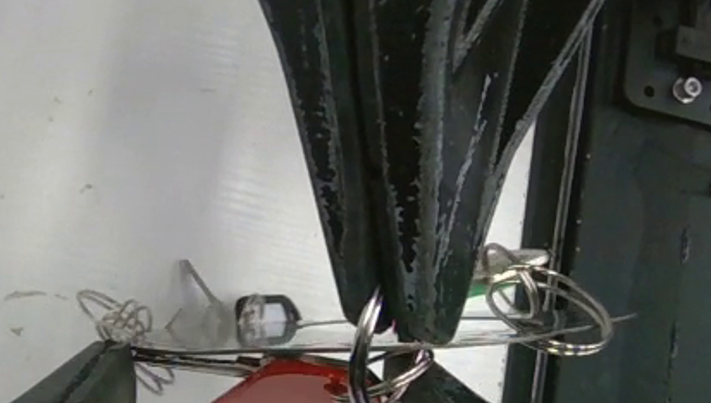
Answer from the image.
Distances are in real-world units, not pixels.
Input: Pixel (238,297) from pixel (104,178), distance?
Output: 8.3 centimeters.
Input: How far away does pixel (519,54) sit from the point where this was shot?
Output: 11.3 centimeters.
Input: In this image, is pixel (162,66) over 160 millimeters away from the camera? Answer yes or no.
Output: Yes.
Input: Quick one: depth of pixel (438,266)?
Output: 9.7 centimeters.
